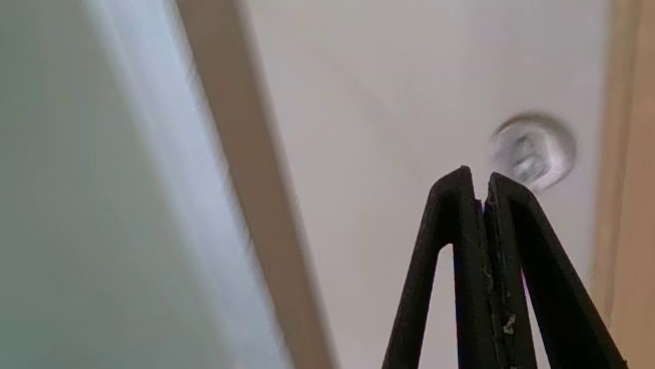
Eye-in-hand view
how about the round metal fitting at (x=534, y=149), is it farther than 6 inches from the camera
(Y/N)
Y
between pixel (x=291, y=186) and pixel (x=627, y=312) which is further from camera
pixel (x=291, y=186)
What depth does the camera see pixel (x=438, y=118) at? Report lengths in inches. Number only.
16.2
